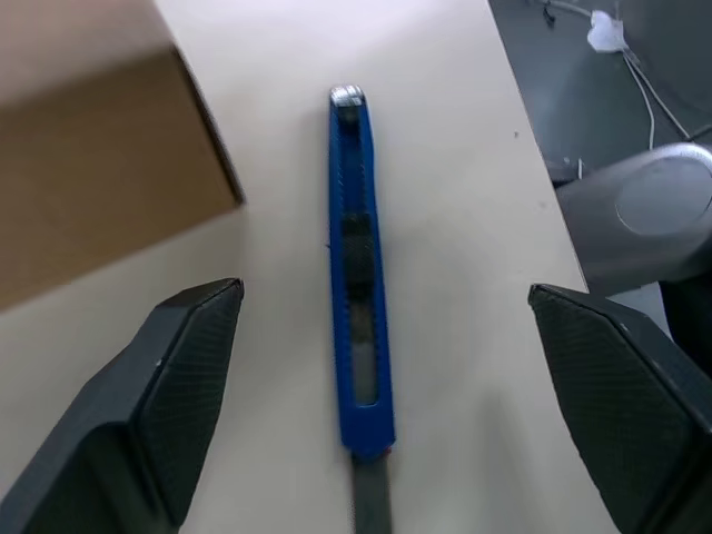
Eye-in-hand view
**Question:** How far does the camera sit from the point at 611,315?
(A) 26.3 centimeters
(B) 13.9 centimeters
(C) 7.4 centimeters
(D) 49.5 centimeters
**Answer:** C

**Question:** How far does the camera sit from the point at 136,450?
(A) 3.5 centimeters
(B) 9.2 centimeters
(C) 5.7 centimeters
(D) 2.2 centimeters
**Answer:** C

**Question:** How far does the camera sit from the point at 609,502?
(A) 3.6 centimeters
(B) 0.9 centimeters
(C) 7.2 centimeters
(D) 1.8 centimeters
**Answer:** C

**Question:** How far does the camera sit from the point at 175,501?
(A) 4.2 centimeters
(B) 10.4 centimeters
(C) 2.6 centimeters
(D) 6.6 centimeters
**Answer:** D

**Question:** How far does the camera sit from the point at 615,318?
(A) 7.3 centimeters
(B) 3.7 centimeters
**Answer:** A

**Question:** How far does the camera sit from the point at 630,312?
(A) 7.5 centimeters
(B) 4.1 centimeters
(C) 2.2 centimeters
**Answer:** A

